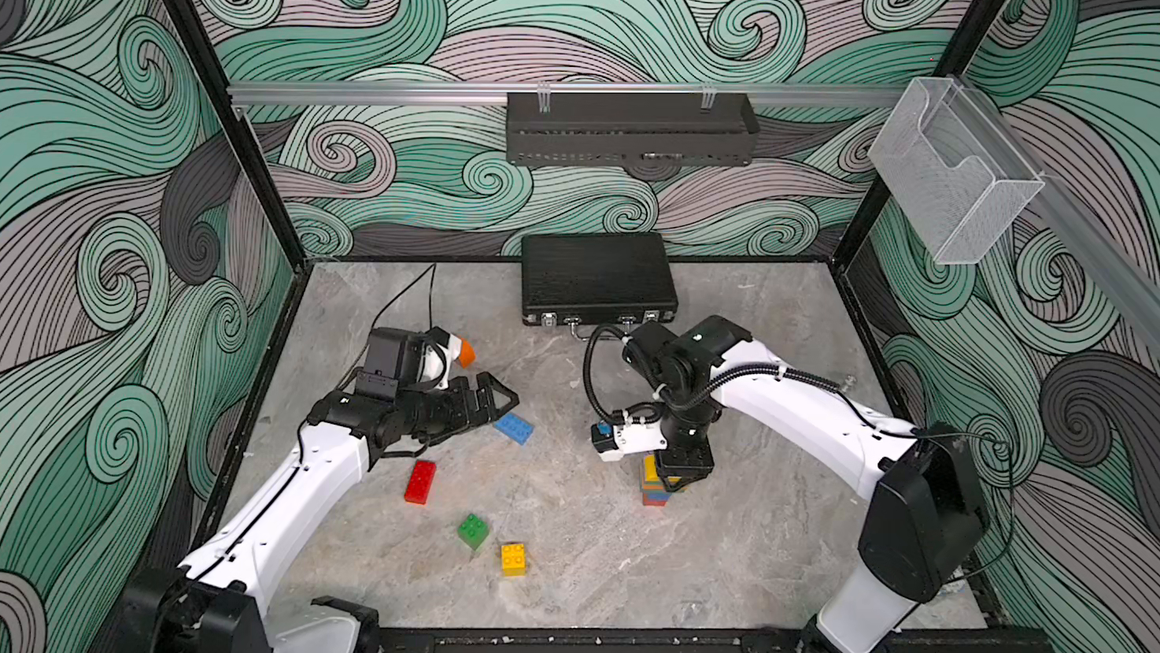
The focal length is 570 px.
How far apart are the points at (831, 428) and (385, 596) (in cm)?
64.5
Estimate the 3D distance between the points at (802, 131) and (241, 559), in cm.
105.8
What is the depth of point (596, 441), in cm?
73.2
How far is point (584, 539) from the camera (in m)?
0.863
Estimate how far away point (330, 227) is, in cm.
121.9
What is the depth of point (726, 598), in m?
0.808
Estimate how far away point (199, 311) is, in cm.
93.7
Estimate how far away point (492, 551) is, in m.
0.848
